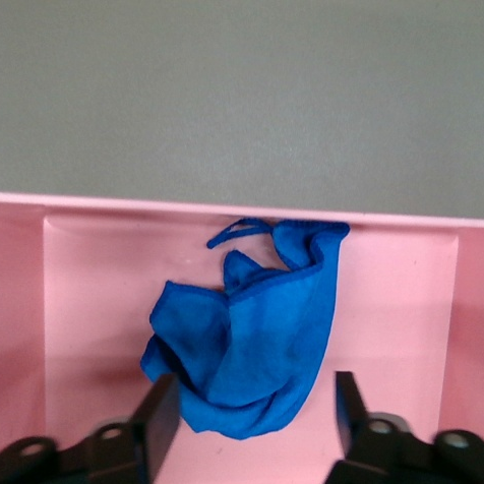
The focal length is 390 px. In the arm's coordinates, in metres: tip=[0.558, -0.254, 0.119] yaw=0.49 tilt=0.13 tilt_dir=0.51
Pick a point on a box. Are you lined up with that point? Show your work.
Box: pixel (455, 320)
Where the gripper would land: (246, 333)
Gap right in the picture ≈ 0.165 m
Gap up in the picture ≈ -0.016 m (measured parallel to the ground, though from here the point appears above the landing spot)
Picture right, in the arm's axes = (cos(yaw), sin(yaw)) = (cos(0.49), sin(0.49)) = (0.882, 0.471)
Picture up, in the arm's axes = (-sin(yaw), cos(yaw)) = (-0.471, 0.882)
Move = gap right × picture right + gap up × picture up = 0.165 × (0.882, 0.471) + (-0.016) × (-0.471, 0.882) = (0.153, 0.064) m
Goal = tip + move = (0.558, -0.254) + (0.153, 0.064) = (0.711, -0.190) m
Distance to move = √(0.153² + 0.064²) = 0.166 m
Lined up (within 0.02 m)? 0.166 ≥ 0.02, so no
